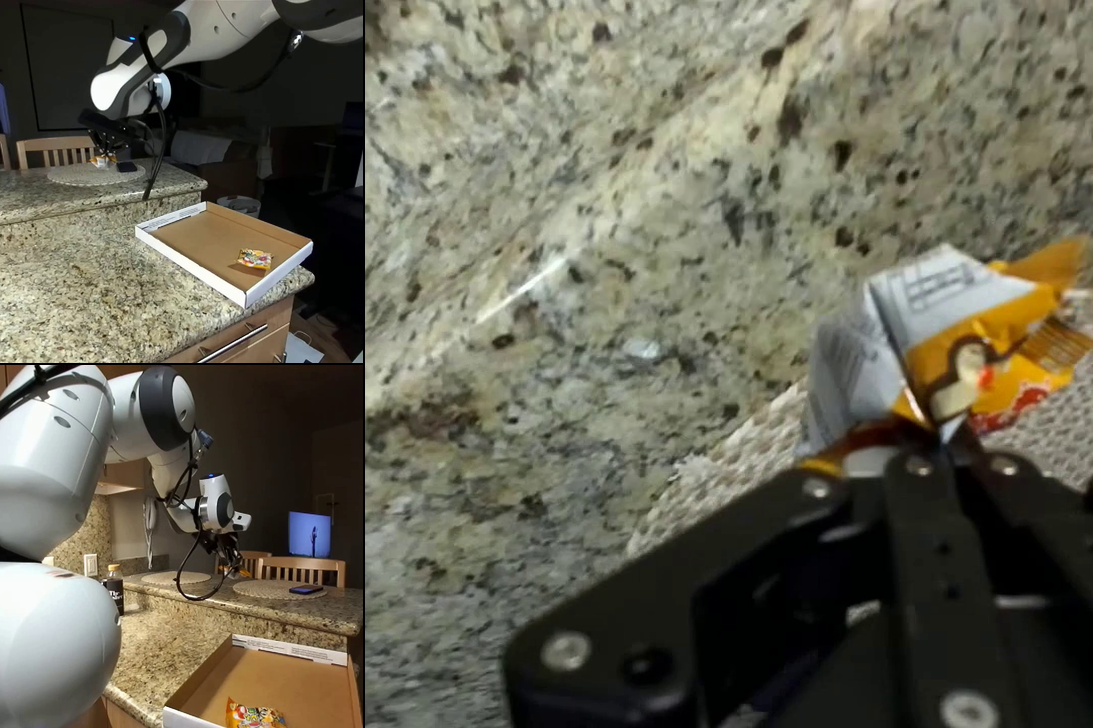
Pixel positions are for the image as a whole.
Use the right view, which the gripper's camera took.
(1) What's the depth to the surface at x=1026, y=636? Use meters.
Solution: 0.088 m
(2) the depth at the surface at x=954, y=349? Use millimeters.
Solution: 136 mm
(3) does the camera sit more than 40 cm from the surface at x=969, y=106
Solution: no
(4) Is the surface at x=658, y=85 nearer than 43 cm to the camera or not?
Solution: yes
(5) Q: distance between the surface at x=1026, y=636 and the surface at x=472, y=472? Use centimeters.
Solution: 24.4 cm
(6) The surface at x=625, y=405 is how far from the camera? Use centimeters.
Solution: 29.4 cm
